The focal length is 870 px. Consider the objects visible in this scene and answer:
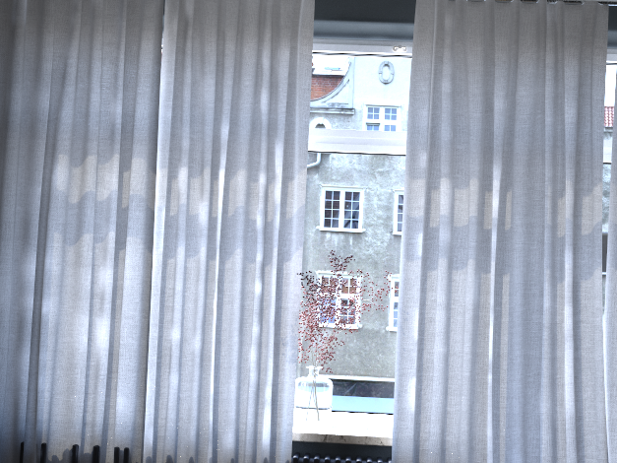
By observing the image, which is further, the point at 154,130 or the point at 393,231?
the point at 393,231

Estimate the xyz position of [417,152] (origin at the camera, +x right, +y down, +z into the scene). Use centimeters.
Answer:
(48, -34, 382)

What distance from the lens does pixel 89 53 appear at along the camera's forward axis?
394 centimetres

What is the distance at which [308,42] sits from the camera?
3.90 meters

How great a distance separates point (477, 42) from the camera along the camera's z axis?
3.87 metres

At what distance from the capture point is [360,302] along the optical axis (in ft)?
13.7

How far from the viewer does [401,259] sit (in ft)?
12.4

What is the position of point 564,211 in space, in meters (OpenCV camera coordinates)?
(1.09, -0.09, 3.72)

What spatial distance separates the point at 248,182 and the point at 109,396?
43.6 inches

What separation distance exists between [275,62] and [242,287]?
3.24 feet

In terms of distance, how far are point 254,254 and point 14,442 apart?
1.34m

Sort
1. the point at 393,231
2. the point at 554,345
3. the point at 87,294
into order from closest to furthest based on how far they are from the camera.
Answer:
the point at 554,345 → the point at 87,294 → the point at 393,231

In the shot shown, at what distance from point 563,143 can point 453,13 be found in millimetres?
748

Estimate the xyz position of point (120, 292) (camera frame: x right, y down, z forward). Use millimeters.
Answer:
(-821, 266, 3820)

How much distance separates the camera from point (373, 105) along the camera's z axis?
425cm

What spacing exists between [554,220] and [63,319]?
7.12 ft

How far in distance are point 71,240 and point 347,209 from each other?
129 centimetres

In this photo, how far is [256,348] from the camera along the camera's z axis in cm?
377

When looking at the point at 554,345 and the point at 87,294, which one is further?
the point at 87,294

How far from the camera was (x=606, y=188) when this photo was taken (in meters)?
4.15

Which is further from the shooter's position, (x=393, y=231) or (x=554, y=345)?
(x=393, y=231)

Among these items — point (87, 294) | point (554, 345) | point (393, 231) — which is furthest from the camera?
point (393, 231)

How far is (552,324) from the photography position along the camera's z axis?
12.1 ft
